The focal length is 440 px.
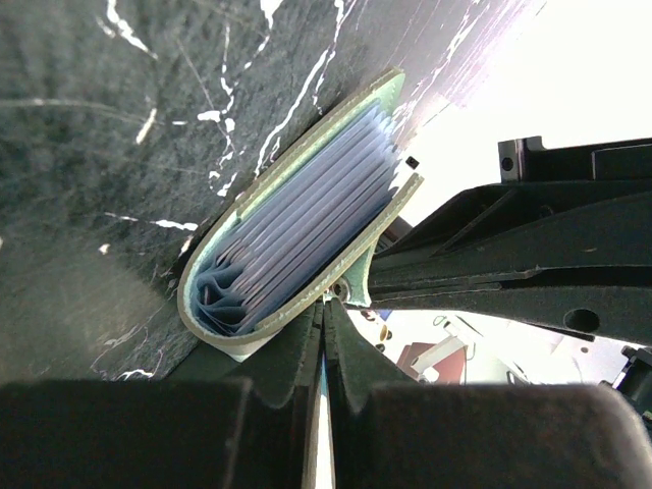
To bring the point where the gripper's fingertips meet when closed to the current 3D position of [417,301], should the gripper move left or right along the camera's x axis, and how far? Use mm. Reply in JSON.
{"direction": "right", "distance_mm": 33}

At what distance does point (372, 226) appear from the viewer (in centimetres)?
12.3

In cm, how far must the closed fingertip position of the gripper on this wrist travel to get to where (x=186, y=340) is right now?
5.3

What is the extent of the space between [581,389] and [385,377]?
48mm

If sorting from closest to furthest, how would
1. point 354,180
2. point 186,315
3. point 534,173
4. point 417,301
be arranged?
point 186,315, point 354,180, point 417,301, point 534,173

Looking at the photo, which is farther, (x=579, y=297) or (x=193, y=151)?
(x=579, y=297)

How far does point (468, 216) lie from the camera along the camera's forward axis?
0.176 meters

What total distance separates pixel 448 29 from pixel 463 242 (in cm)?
7.9

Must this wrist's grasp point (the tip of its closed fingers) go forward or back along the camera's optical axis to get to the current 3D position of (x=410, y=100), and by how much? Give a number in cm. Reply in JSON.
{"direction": "forward", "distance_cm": 5.4}

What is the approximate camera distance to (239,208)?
0.099m

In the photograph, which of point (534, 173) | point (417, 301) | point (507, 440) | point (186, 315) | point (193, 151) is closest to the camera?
point (507, 440)

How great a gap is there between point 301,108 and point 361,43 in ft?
0.065

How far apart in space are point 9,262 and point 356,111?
0.278ft

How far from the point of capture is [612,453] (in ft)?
0.099

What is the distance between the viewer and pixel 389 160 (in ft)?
0.412

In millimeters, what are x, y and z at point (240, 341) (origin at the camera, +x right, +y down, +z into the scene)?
(-19, 22, 99)

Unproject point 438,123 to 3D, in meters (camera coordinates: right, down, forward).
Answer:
(0.105, -0.112, 0.408)

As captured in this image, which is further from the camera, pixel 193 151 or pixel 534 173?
pixel 534 173

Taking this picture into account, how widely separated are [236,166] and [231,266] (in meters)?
0.029

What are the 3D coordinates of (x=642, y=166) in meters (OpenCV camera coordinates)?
(0.103, -0.025, 0.142)

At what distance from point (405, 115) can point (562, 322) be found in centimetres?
13.1

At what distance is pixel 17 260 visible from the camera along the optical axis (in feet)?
0.164

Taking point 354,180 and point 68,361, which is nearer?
point 68,361

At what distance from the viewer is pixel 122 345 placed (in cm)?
10.3

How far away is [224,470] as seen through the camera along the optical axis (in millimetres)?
30

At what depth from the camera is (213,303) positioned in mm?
106

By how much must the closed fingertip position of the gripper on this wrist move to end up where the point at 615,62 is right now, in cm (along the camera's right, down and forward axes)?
(39.0, -26.2, 43.3)
